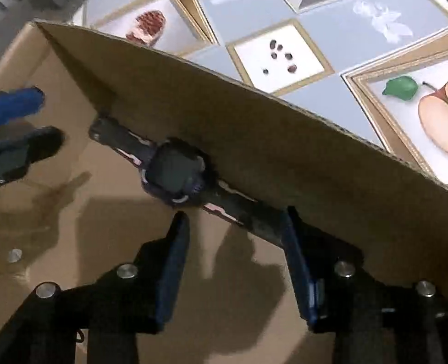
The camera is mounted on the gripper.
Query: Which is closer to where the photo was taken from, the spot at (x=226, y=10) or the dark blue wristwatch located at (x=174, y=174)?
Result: The dark blue wristwatch located at (x=174, y=174).
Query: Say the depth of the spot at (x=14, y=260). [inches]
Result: 8.1 in.
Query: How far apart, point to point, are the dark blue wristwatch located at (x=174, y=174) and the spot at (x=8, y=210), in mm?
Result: 151 mm.
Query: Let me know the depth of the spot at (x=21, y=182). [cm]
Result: 18.7 cm.
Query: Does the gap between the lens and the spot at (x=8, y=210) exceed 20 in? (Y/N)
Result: N.
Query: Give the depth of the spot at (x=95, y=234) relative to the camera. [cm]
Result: 20.9 cm.
